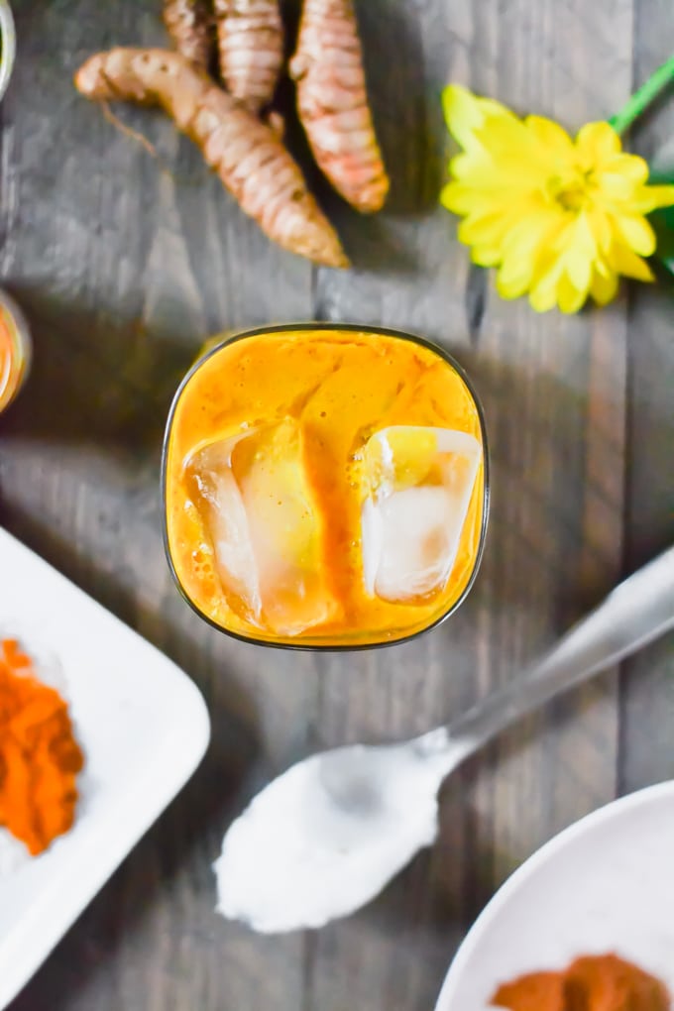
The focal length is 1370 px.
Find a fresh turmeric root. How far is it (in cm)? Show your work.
Location: (220, 144)
Opposite edges: (115, 49), (348, 261)
Size in pixels = sqrt((348 - 115)^2 + (261 - 49)^2) = 315 px
Actual size ≈ 8.1 cm
Distance from the camera = focal length * actual size / size in pixels = 1370 * 8.1 / 315 = 35.2 cm
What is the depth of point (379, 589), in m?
0.317
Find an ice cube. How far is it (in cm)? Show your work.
Location: (265, 527)
Opposite edges: (241, 435), (291, 635)
Size in pixels = sqrt((291 - 241)^2 + (635 - 435)^2) = 206 px
Actual size ≈ 4.7 cm
Distance from the camera = focal length * actual size / size in pixels = 1370 * 4.7 / 206 = 31.3 cm
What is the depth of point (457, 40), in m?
0.368
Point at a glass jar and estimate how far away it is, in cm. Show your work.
Location: (325, 485)
Opposite edges: (170, 563), (480, 408)
Size in pixels = sqrt((480 - 170)^2 + (563 - 408)^2) = 347 px
Actual size ≈ 8.0 cm
Distance from the camera = focal length * actual size / size in pixels = 1370 * 8.0 / 347 = 31.6 cm
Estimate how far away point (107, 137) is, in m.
0.368
